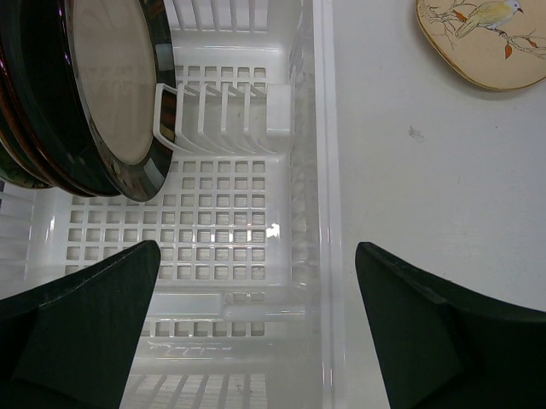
- Of pixel (327,143) and the white dish rack at (214,221), which one is farther from the camera?
= white dish rack at (214,221)
- What's the range from the camera to pixel (187,127) in cm? Number only.
= 38.2
- distance from camera to pixel (361,377) in cm? Number only.
= 35.3
- which one is more distant pixel (316,359) or pixel (157,150)
= pixel (157,150)
- between pixel (452,395) and pixel (19,51) which is further from camera
= pixel (19,51)
